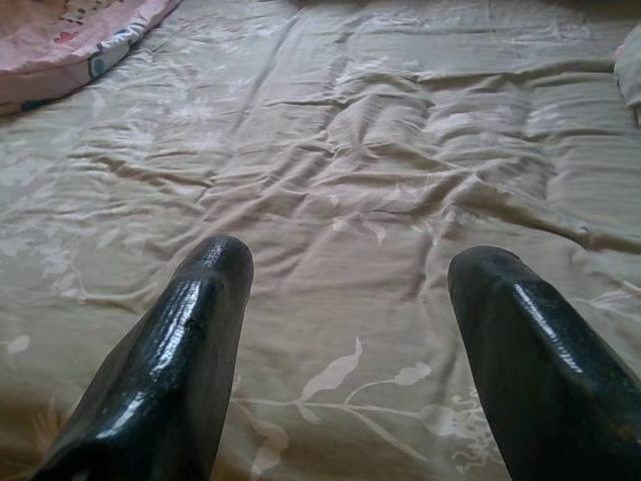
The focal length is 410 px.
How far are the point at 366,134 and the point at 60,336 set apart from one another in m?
0.443

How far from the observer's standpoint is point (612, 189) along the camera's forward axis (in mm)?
451

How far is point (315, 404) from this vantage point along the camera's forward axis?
32.3 cm

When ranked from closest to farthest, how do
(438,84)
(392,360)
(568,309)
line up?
1. (568,309)
2. (392,360)
3. (438,84)

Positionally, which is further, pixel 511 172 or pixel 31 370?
pixel 511 172

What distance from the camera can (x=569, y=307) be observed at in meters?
0.070

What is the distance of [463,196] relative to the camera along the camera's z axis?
452 millimetres

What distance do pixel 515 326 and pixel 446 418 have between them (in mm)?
267

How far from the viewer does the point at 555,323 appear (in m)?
0.065

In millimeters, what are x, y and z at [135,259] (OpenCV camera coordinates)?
(-210, 18, 456)

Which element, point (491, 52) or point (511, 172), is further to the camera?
point (491, 52)

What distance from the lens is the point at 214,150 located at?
59.5cm

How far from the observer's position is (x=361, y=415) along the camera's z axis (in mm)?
313

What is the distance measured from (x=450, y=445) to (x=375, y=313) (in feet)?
0.404

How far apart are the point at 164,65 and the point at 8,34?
17.98 inches

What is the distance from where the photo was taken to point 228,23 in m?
0.938

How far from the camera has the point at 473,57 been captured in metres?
0.697

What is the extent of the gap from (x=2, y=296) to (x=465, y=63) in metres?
0.741

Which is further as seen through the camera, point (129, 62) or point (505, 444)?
point (129, 62)

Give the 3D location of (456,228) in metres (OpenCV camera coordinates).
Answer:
(0.145, -0.015, 0.431)

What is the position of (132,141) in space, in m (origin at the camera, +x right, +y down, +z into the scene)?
(-0.299, -0.161, 0.638)

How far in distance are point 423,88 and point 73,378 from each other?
61.1 centimetres

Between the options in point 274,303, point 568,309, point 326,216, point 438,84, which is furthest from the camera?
point 438,84
